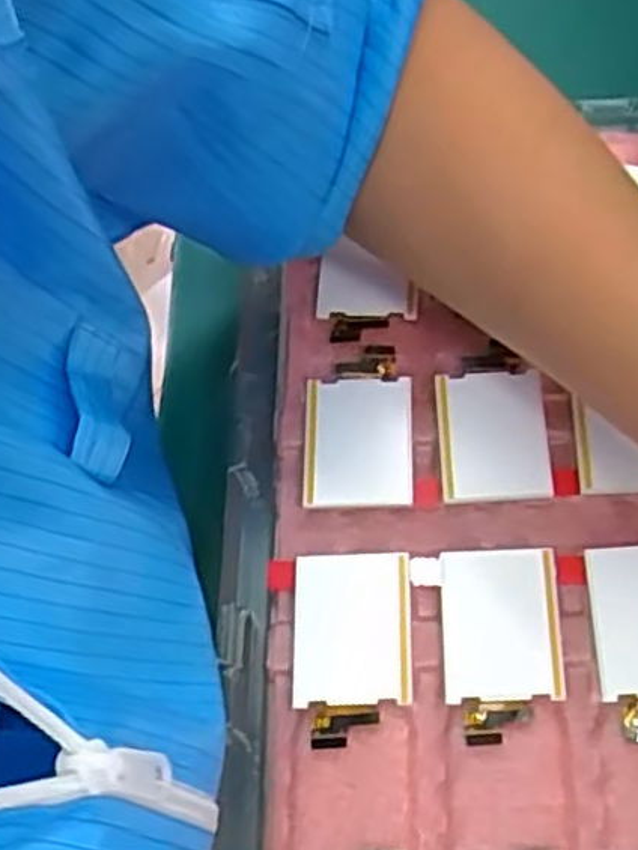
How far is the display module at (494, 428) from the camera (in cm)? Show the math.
Edge pixels: (494, 369), (494, 502)
Physical size ≈ 4.4 cm
Apparent size = 502 − 369 = 133 px
Focal length ≈ 950 px
Depth = focal length × physical size ÷ apparent size = 950 × 4.4 ÷ 133 = 31.4 cm
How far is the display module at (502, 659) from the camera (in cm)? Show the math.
Edge pixels: (487, 550), (499, 743)
Physical size ≈ 5.8 cm
Apparent size = √((499 − 487)² + (743 − 550)²) = 193 px
Depth = focal length × physical size ÷ apparent size = 950 × 5.8 ÷ 193 = 28.5 cm
